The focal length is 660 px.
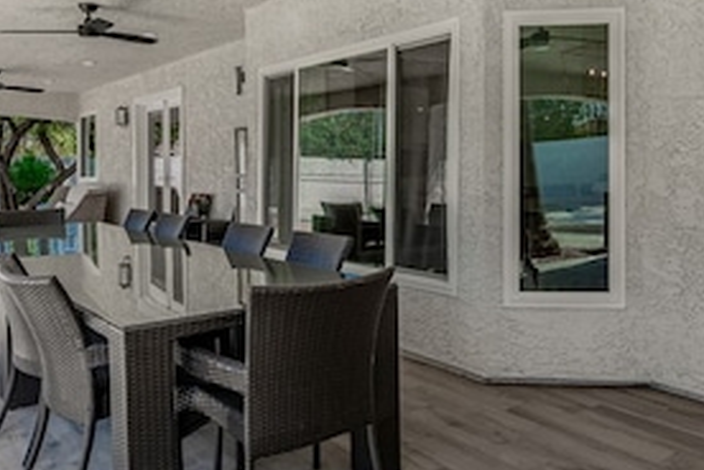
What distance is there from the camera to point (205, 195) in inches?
312

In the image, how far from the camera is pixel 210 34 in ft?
23.2

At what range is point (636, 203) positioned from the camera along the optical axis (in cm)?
347

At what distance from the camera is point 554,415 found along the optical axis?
10.8ft

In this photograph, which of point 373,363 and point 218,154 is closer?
point 373,363

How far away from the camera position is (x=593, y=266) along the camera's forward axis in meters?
3.59

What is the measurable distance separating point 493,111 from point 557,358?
4.67 ft

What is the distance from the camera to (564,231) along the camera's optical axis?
3628 millimetres

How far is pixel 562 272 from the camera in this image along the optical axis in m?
3.63

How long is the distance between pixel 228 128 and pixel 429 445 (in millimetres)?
5189

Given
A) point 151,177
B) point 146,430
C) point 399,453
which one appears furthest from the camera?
point 151,177

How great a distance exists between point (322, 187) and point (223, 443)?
257cm

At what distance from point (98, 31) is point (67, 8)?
2.13 ft

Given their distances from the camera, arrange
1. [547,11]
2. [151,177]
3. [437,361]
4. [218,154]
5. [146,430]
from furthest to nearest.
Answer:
[151,177] → [218,154] → [437,361] → [547,11] → [146,430]

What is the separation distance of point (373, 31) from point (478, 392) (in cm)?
244

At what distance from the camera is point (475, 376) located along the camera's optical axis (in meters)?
3.82

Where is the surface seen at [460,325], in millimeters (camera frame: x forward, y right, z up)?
(3909, 663, -511)

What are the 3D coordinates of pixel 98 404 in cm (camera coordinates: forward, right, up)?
(249, -84, -56)

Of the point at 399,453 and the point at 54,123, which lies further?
the point at 54,123

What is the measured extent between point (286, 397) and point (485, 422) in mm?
1382

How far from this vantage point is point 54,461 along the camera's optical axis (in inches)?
124

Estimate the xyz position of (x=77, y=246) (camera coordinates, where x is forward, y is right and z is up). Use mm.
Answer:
(4241, -1580, -33)

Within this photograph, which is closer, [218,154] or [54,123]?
[218,154]
